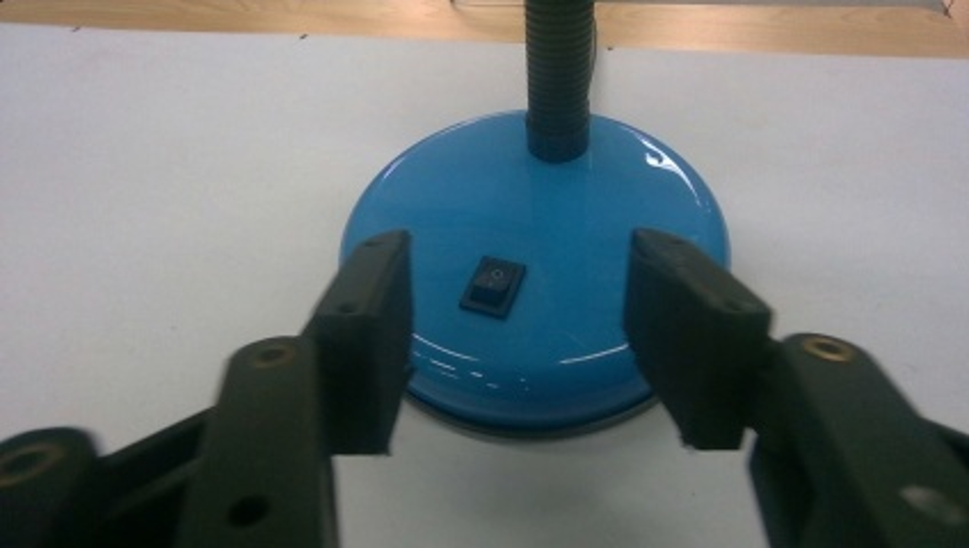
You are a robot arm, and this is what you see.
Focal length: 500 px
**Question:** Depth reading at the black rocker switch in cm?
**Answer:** 15.6 centimetres.

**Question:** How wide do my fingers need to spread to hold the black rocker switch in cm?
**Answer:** 1.5 centimetres.

